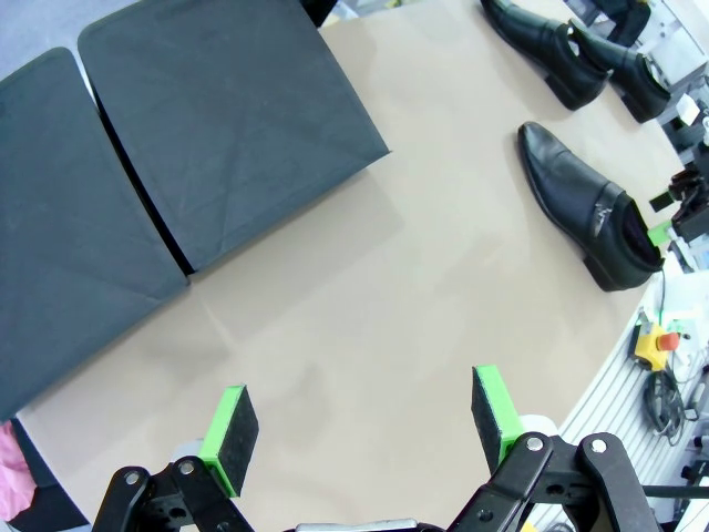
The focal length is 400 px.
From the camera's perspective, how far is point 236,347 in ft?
1.169

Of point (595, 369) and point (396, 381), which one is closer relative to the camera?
point (396, 381)

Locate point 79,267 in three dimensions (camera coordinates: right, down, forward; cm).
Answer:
(-21.3, -0.4, 25.7)

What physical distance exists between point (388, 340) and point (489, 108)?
1.186ft

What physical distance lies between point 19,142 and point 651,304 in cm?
105.9

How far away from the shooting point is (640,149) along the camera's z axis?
2.110ft

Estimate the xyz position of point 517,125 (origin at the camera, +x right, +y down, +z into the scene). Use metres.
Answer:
(0.235, -0.215, 0.531)

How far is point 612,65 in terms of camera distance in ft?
2.059

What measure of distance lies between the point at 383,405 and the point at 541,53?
0.588 meters

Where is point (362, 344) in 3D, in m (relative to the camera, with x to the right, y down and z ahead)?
(0.005, 0.070, 0.393)

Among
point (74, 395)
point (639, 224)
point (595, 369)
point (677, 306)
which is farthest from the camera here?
point (677, 306)

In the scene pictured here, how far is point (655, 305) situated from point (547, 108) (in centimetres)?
51.3

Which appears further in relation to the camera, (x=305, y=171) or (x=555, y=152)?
(x=555, y=152)

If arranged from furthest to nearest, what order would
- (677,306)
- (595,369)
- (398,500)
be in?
(677,306)
(595,369)
(398,500)

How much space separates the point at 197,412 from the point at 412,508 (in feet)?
0.778

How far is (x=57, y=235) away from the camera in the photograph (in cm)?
24.9

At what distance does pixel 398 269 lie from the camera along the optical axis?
16.59 inches

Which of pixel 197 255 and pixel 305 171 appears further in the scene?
pixel 305 171

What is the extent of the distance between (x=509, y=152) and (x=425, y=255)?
212 mm

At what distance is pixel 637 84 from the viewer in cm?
60.7

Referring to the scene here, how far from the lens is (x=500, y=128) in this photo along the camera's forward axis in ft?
1.701

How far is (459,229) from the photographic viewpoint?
456 millimetres

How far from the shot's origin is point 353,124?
0.365m
